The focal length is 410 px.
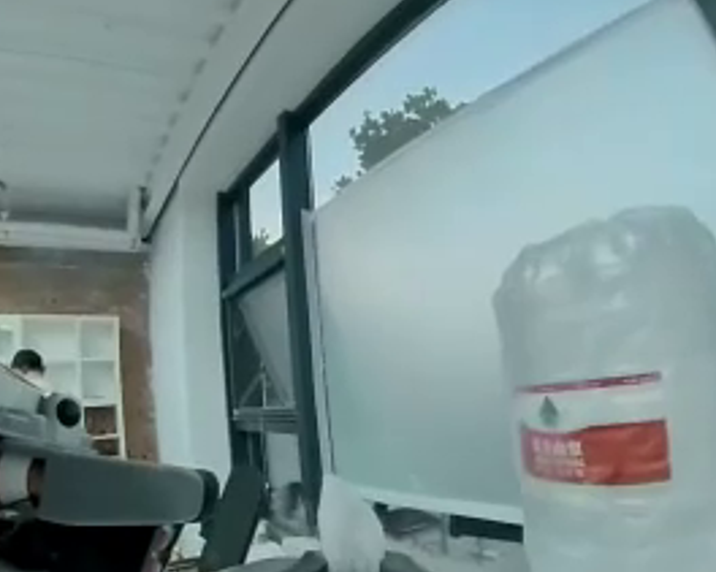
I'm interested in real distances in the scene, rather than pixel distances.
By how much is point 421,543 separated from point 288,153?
6.169 ft

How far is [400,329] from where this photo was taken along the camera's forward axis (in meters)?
1.43

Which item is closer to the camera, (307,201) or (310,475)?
(310,475)

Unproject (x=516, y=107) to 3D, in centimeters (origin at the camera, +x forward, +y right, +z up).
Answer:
(112.4, 45.3, 52.6)

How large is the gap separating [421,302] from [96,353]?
103.80 inches

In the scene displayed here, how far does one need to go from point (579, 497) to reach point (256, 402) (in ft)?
6.80

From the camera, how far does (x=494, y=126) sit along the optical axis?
1179 mm

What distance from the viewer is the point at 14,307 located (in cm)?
264.0

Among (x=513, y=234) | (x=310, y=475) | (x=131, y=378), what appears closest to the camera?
(x=513, y=234)

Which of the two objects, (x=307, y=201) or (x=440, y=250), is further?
(x=307, y=201)

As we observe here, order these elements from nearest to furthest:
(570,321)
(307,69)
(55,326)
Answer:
(570,321) → (307,69) → (55,326)

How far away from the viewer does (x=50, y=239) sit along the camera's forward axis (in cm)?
279.9

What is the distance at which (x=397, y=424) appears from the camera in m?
1.40

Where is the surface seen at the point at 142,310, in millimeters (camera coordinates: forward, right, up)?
(3215, -1819, -168)

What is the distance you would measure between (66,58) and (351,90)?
146.2 cm

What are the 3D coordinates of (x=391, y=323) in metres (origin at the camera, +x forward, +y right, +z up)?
(1.463, 0.123, -0.135)

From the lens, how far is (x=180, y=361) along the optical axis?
2387mm

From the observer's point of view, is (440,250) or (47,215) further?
(47,215)

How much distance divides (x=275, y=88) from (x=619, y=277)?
197.5cm

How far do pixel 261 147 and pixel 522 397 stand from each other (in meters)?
2.31

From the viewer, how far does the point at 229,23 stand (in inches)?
71.86

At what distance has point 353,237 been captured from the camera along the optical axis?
1682 millimetres

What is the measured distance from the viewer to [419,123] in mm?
1464
